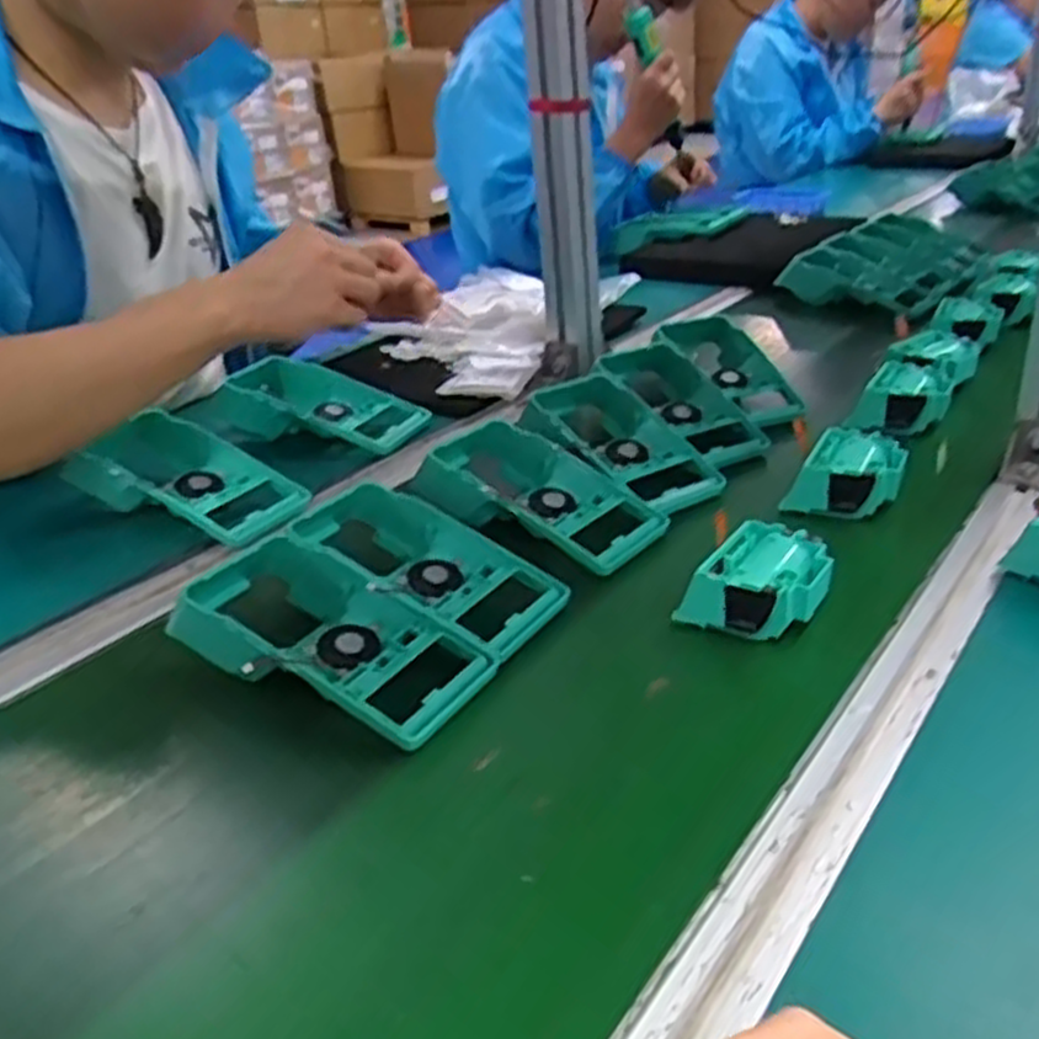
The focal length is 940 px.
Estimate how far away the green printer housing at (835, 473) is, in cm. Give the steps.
Opposite edges: (779, 509), (908, 452)
True span ~ 10.5 cm
Span in pixels = sqrt((908 - 779)**2 + (509 - 452)**2) = 141 px
Distance from the camera = focal length * true span / span in pixels = 940 * 10.5 / 141 = 70.0 cm
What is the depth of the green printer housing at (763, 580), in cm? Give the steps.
Opposite edges: (696, 568), (824, 598)
True span ~ 8.0 cm
Span in pixels = sqrt((824 - 696)**2 + (598 - 568)**2) = 131 px
Distance from the camera = focal length * true span / span in pixels = 940 * 8.0 / 131 = 57.4 cm
